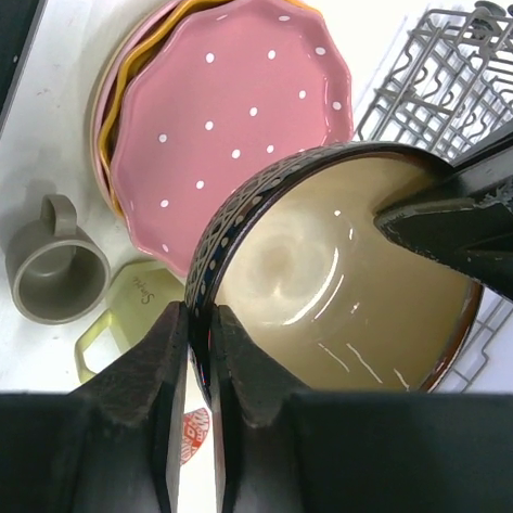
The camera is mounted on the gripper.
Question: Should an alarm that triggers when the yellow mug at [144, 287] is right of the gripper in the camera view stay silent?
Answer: yes

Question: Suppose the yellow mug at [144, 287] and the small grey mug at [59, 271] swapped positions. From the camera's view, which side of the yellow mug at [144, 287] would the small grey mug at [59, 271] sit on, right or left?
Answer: right

